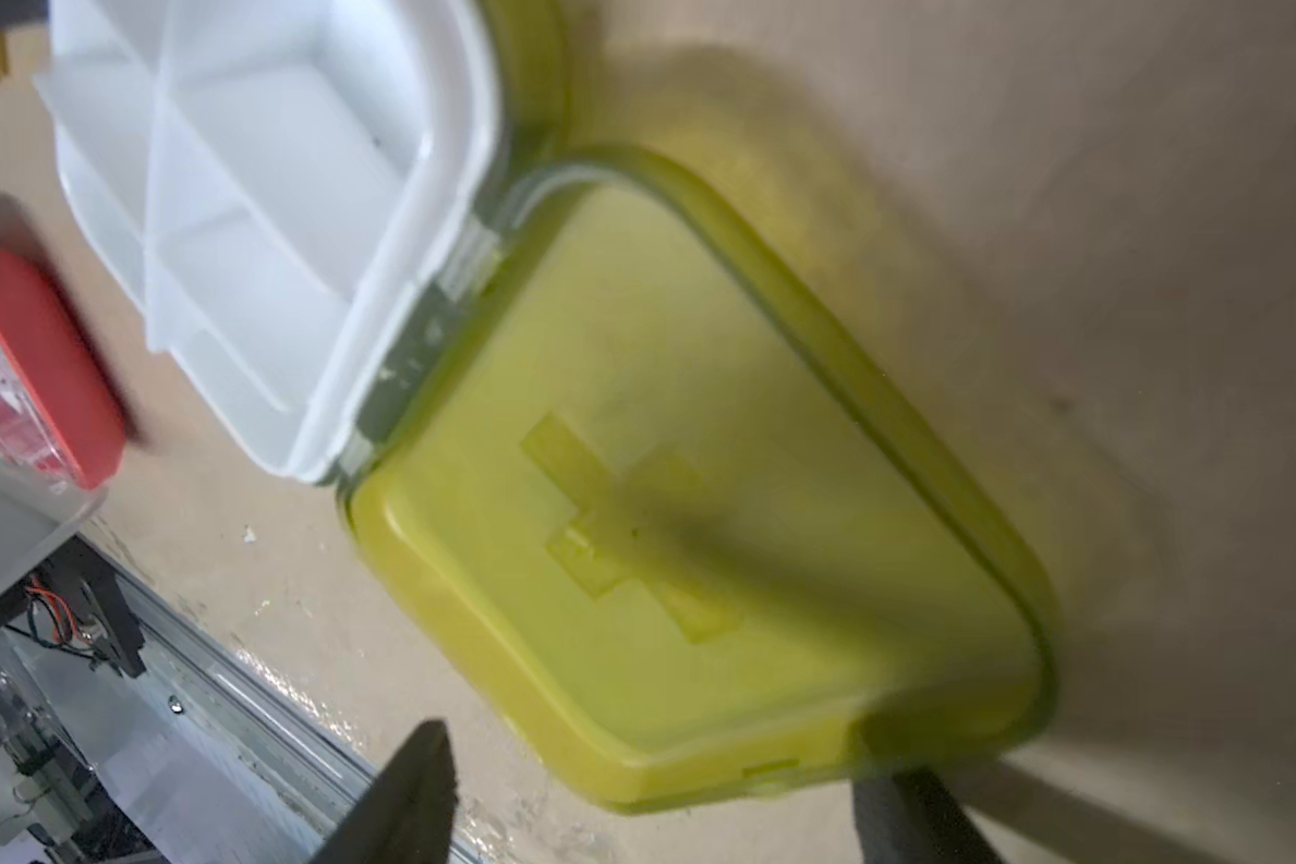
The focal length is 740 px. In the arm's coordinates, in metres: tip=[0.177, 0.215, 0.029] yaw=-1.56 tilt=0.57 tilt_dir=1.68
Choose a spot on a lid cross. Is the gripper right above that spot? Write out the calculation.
Lid cross: at (630, 540)
Where the gripper would land: (729, 660)
Gap right in the picture ≈ -0.013 m
Gap up in the picture ≈ 0.022 m
Picture right, in the arm's axes = (cos(yaw), sin(yaw)) = (cos(-1.56), sin(-1.56)) = (0.011, -1.000)
Picture up, in the arm's axes = (-sin(yaw), cos(yaw)) = (1.000, 0.011)
Move = gap right * picture right + gap up * picture up = -0.013 * (0.011, -1.000) + 0.022 * (1.000, 0.011) = (0.022, 0.013) m
Target = tip + move = (0.177, 0.215) + (0.022, 0.013) = (0.199, 0.228) m
Length of the move = sqrt(0.022^2 + 0.013^2) = 0.026 m
Lined up (within 0.02 m)? 0.026 >= 0.02, so no
